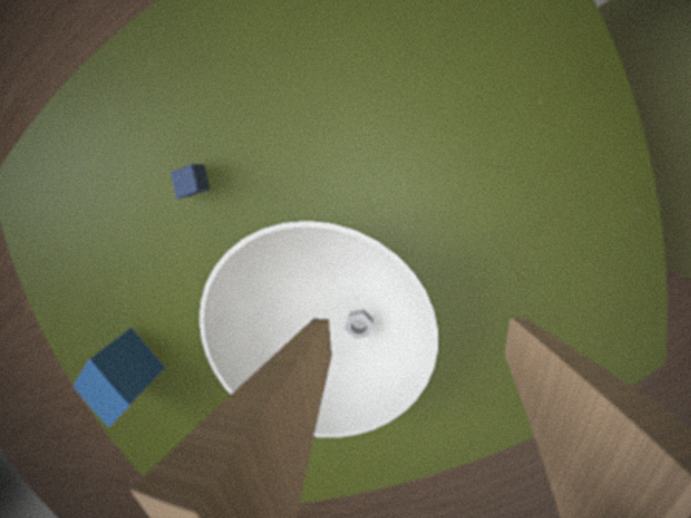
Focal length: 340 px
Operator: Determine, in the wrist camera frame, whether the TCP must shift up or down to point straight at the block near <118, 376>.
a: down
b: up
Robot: a: down
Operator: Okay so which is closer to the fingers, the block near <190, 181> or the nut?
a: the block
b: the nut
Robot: b: the nut
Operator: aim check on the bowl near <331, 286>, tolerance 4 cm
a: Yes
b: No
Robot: b: No
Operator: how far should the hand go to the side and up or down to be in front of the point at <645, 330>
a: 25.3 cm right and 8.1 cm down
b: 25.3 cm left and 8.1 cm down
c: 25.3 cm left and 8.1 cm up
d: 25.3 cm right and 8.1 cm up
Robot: a: 25.3 cm right and 8.1 cm down
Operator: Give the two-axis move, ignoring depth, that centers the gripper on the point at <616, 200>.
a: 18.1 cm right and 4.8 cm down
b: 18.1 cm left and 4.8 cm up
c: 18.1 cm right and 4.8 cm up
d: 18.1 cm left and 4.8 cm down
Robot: c: 18.1 cm right and 4.8 cm up
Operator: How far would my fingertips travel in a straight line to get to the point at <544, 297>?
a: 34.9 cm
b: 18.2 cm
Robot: b: 18.2 cm
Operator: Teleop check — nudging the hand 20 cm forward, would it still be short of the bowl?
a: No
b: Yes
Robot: a: No
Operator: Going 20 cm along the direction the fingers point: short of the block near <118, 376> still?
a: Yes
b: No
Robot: b: No
